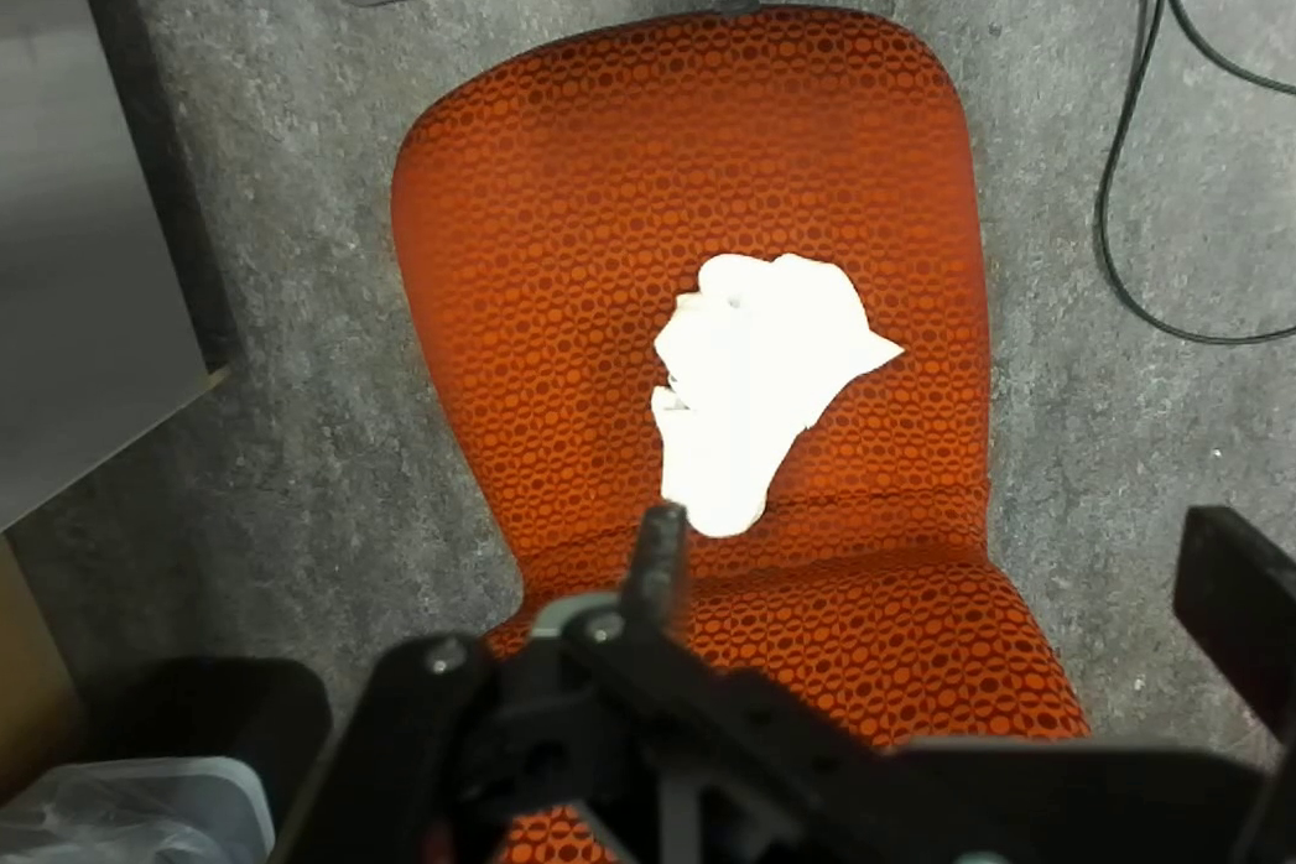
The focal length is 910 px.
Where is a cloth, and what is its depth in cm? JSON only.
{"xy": [769, 339], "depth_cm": 75.6}
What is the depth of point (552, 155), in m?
0.752
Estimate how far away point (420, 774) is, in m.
0.089
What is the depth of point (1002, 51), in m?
1.156
